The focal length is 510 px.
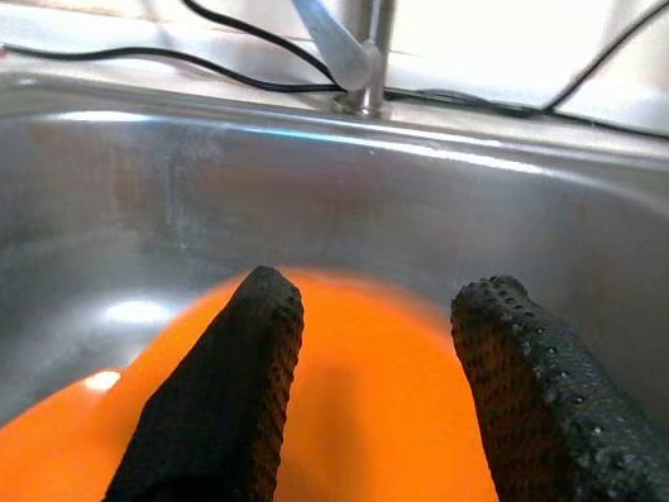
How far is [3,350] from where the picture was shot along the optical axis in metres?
0.325

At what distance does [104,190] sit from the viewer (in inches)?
13.62

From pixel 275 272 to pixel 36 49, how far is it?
1.380 ft

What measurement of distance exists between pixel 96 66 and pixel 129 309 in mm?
196

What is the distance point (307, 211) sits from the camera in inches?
14.06

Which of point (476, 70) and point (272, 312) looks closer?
point (272, 312)

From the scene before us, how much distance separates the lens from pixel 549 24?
0.380 meters

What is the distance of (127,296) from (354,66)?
22.9cm

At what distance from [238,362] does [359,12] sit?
332mm

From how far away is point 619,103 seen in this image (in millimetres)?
395

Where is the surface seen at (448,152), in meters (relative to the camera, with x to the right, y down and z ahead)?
(0.076, -0.066, 0.335)

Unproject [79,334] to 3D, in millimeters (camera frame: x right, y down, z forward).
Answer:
(-181, 59, 359)

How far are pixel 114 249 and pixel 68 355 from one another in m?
0.080

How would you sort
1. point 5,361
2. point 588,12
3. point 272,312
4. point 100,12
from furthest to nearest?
1. point 100,12
2. point 588,12
3. point 5,361
4. point 272,312

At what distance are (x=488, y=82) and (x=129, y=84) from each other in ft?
0.905

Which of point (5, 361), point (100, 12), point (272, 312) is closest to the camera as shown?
point (272, 312)

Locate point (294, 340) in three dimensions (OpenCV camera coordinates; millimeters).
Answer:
(-7, 16, 89)

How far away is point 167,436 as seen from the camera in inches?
2.35

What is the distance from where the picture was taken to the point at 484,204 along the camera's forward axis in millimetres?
340

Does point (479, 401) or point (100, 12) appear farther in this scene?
point (100, 12)

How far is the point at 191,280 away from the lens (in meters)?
0.380

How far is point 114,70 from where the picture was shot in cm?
40.1
